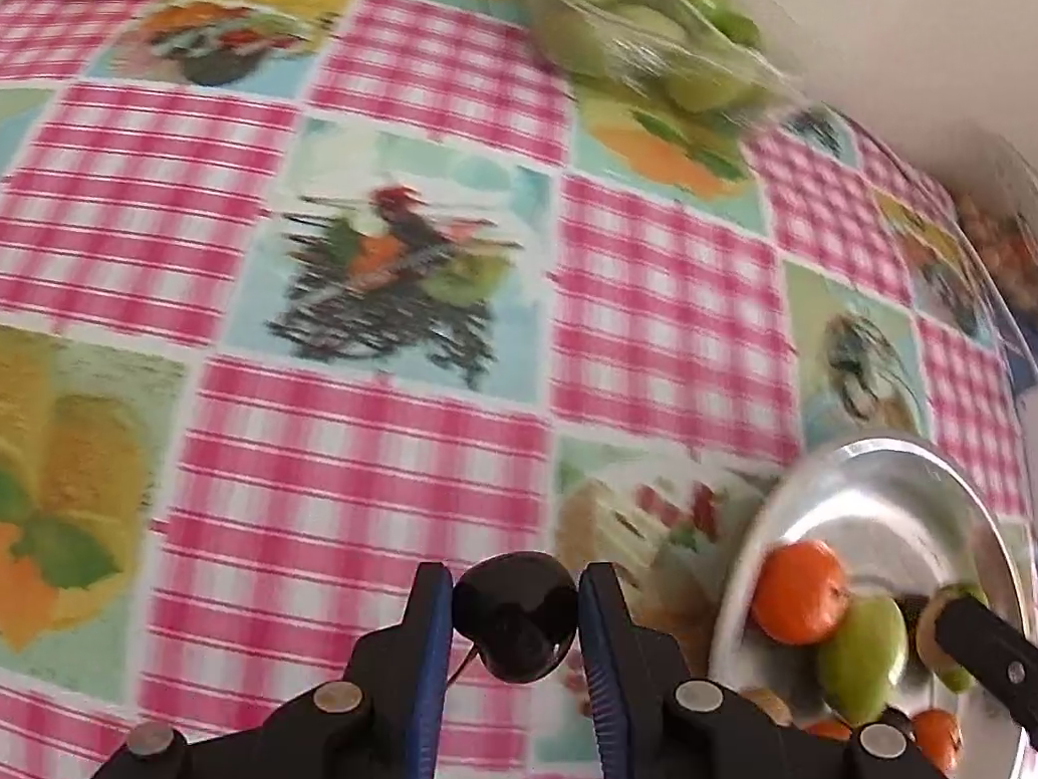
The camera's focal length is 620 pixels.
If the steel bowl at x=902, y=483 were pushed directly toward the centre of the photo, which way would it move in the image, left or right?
Left
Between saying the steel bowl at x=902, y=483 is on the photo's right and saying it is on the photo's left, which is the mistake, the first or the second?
The second
